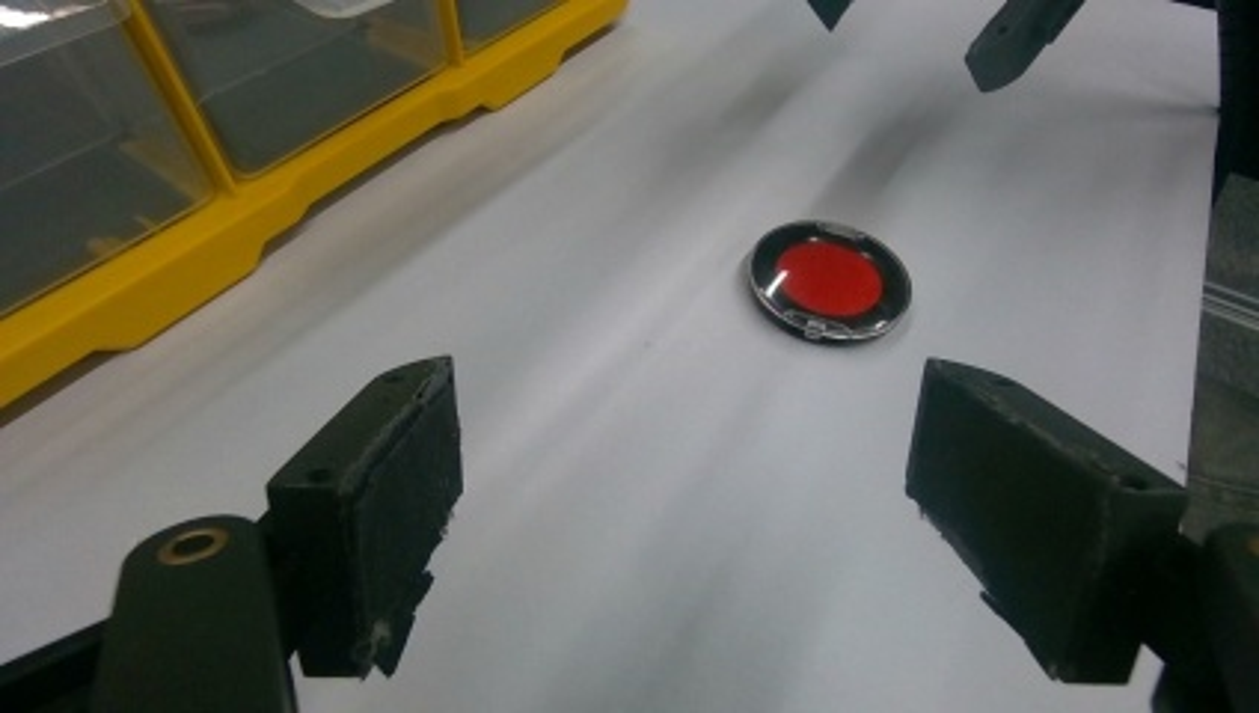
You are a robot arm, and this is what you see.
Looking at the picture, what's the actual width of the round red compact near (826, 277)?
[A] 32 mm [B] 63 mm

B

